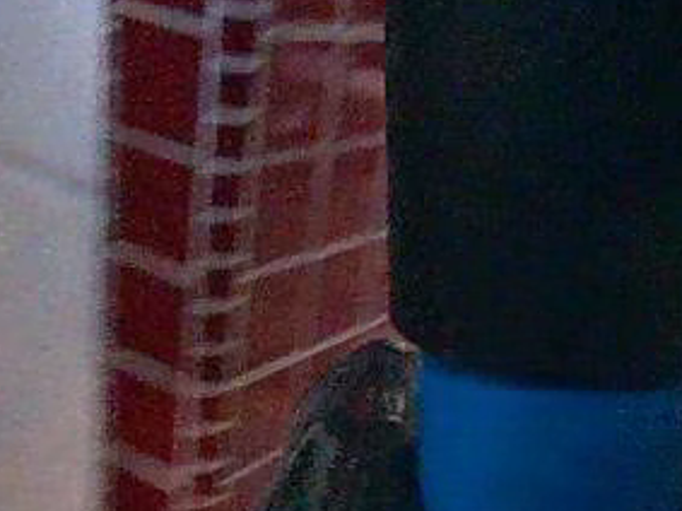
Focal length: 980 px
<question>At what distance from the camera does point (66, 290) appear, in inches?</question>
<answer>Around 18 inches.</answer>
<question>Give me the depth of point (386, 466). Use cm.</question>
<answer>Around 7 centimeters.</answer>
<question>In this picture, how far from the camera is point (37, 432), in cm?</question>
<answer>50 centimeters, roughly.</answer>
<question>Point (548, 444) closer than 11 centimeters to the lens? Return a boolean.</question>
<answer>true</answer>
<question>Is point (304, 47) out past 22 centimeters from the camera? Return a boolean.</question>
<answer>true</answer>
